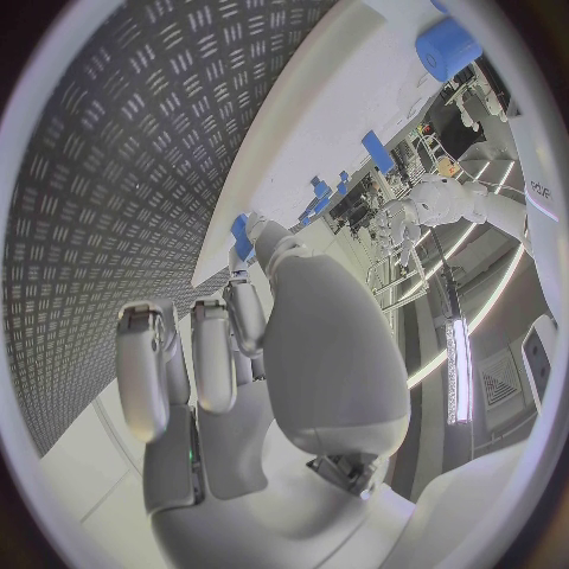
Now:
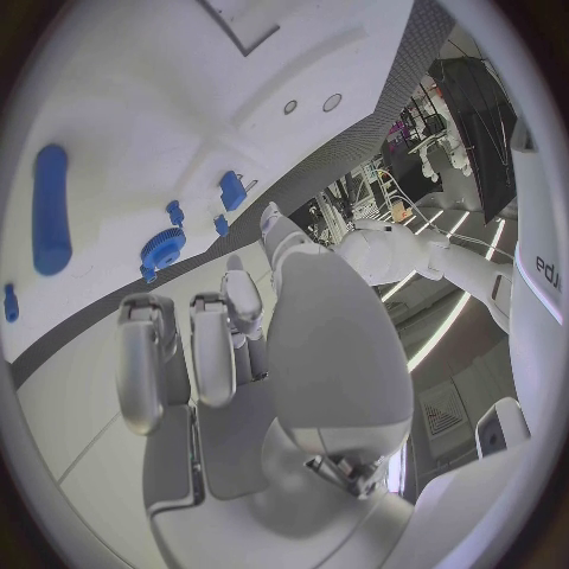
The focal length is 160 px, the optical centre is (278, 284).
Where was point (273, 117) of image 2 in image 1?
[390, 128]
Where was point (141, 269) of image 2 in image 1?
[298, 219]
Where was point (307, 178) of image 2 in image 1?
hidden
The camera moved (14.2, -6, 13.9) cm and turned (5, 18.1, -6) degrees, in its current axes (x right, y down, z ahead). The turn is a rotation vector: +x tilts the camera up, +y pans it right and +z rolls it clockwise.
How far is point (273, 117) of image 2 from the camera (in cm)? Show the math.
Match in image 1: (390, 128)
Lens distortion: too large to triangulate
Estimated depth ≈ 10.4 cm
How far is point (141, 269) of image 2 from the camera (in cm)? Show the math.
Match in image 1: (298, 219)
Lens distortion: too large to triangulate
Estimated depth ≈ 17.5 cm
